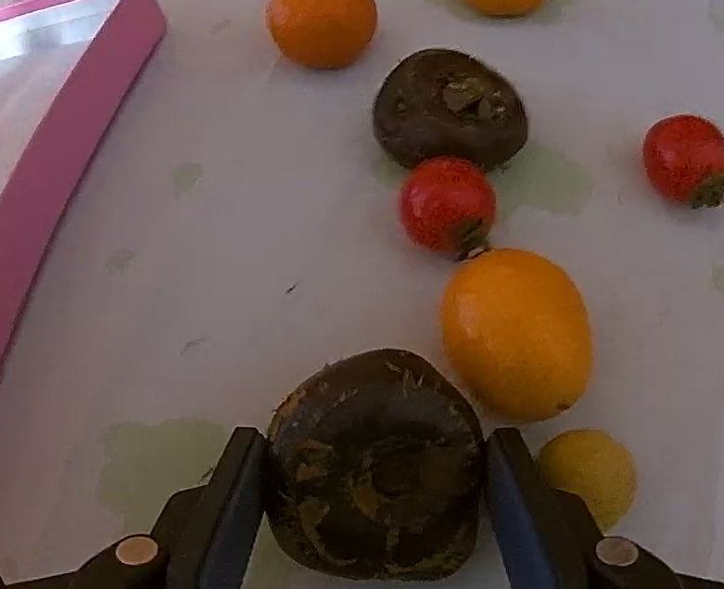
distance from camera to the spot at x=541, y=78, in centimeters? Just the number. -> 18.3
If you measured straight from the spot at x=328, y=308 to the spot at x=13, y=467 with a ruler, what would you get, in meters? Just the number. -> 0.109
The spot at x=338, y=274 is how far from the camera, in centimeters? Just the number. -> 15.9
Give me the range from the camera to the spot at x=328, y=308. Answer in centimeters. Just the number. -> 15.5
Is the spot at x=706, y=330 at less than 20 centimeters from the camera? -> yes
